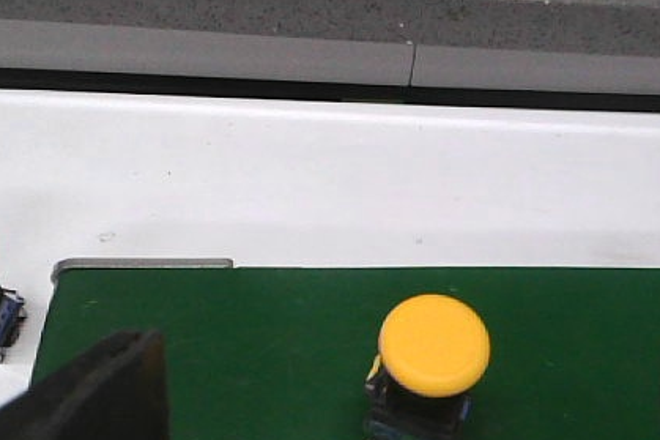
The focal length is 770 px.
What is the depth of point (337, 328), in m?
0.346
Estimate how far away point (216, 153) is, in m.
0.493
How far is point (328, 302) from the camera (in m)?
0.354
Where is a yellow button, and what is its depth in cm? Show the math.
Pixel: (435, 339)
Edges: (378, 346), (489, 346)
Apparent size = 489 - 378 = 111 px
Real size ≈ 3.9 cm
Distance = focal length × real size / apparent size = 770 × 3.9 / 111 = 27.1 cm
